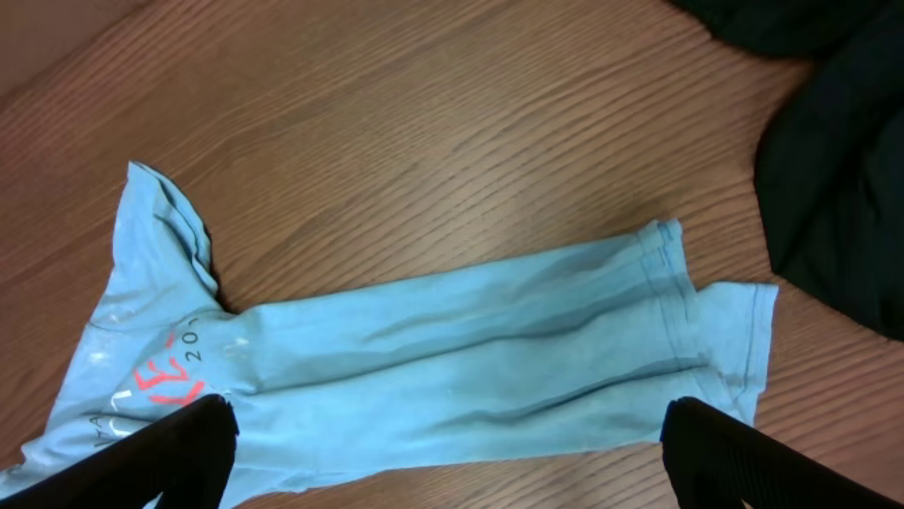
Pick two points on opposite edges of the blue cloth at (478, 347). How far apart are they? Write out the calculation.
Actual size ≈ 60.8 cm
Endpoints: (84, 330), (766, 361)
Size in the image = √((766 − 84)² + (361 − 330)²) = 683 px
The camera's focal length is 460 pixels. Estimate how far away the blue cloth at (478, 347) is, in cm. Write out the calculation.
Depth = focal length × actual size ÷ size in the image = 460 × 60.8 ÷ 683 = 40.9 cm
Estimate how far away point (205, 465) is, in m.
0.08
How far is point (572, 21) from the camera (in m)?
0.38
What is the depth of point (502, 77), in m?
0.39
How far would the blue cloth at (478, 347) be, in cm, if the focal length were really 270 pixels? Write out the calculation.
Depth = focal length × actual size ÷ size in the image = 270 × 60.8 ÷ 683 = 24.0 cm
